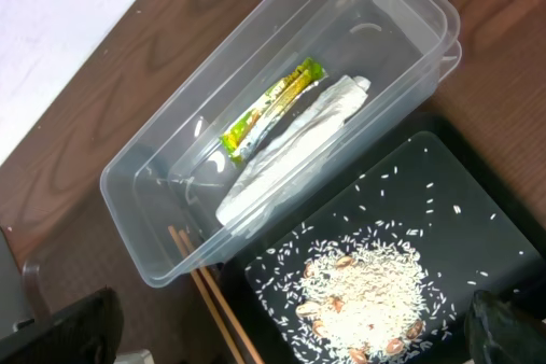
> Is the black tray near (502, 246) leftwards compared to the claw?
no
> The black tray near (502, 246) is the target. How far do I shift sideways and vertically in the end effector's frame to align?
18.3 centimetres to the right / 9.6 centimetres down
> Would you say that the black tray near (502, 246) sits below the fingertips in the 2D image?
no
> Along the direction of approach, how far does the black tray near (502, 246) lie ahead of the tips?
18.3 centimetres
